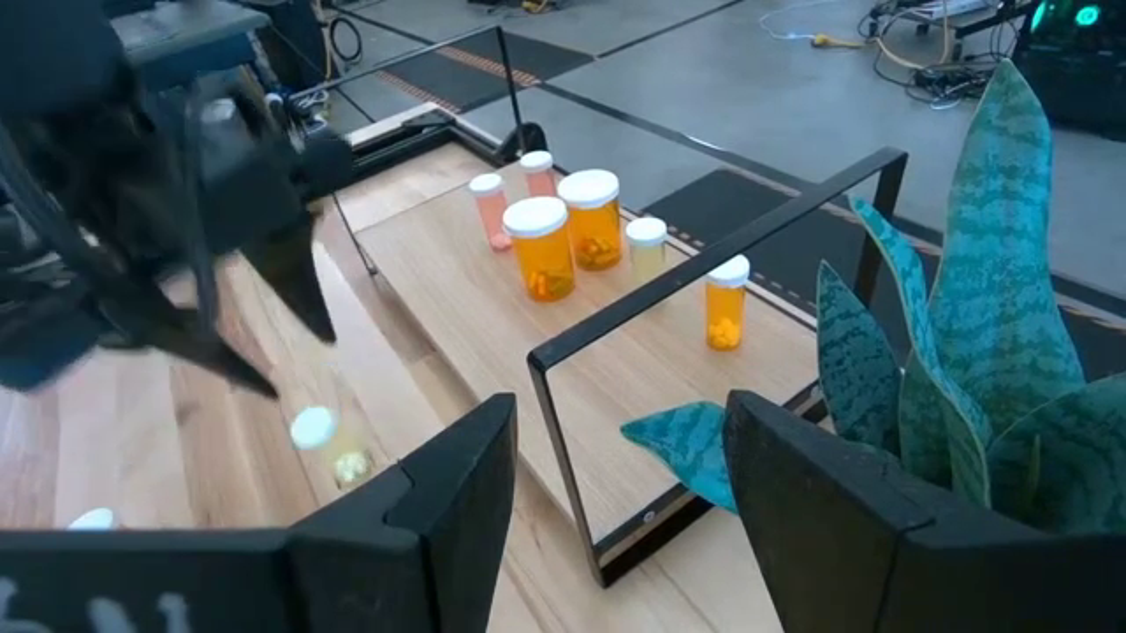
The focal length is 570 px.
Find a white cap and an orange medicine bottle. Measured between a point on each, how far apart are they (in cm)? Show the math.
White cap: pixel (537, 213), depth ≈ 39.5 cm
Orange medicine bottle: pixel (588, 187), depth ≈ 41.4 cm
Offset in the image plane ≈ 4.2 cm
Depth offset = 41.4 - 39.5 = 1.9 cm
Straight-line distance = sqrt(offset in the image plane^2 + depth offset^2) = sqrt(4.2^2 + 1.9^2) = 4.6 cm
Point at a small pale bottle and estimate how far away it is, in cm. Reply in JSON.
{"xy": [319, 436], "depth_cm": 34.9}
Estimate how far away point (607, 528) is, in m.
0.29
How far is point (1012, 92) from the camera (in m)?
0.19
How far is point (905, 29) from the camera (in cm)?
315.1
